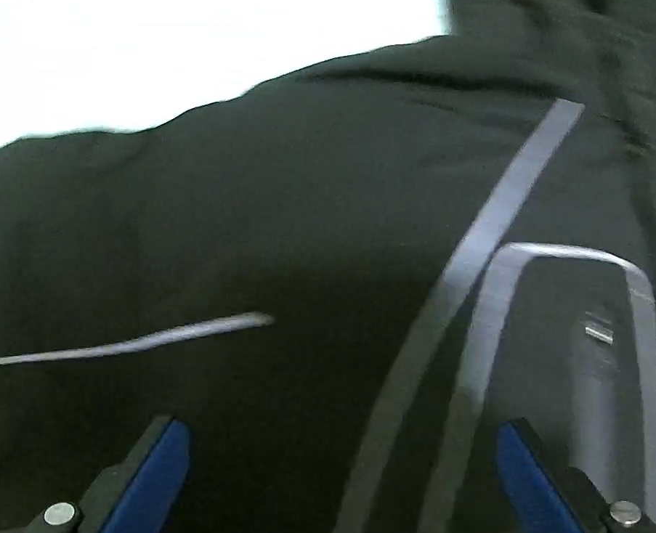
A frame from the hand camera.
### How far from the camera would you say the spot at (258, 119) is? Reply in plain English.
Close to 207 mm.

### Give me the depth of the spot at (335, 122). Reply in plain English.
Looks like 201 mm.

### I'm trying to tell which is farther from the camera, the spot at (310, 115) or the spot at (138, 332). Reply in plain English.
The spot at (310, 115), I'd say.

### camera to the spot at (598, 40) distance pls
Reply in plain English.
It's roughly 223 mm from the lens.

